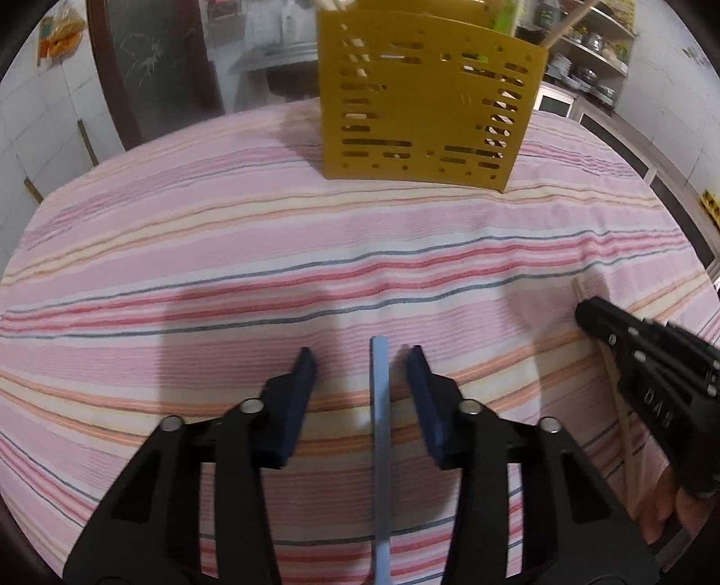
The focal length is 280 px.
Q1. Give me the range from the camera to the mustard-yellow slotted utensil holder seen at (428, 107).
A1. 15.3 centimetres

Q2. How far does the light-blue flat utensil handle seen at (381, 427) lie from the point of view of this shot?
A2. 10.6 centimetres

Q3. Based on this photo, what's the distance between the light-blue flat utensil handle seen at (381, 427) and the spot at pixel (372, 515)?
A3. 4.0 centimetres

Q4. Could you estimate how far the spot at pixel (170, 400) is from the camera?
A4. 10.8 centimetres

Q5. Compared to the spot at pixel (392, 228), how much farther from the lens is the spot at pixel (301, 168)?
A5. 4.0 centimetres

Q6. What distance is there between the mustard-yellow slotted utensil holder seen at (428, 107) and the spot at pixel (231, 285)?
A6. 16.7 centimetres

